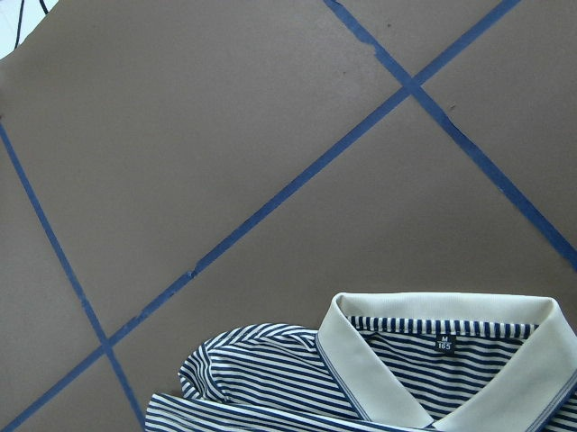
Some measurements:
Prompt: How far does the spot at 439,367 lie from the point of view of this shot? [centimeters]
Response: Roughly 32 centimeters from the viewpoint.

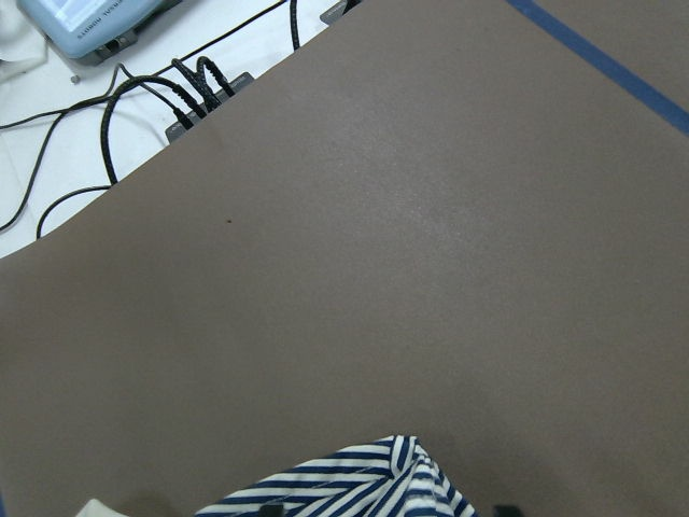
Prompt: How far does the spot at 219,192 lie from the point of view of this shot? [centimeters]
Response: Roughly 30 centimeters from the viewpoint.

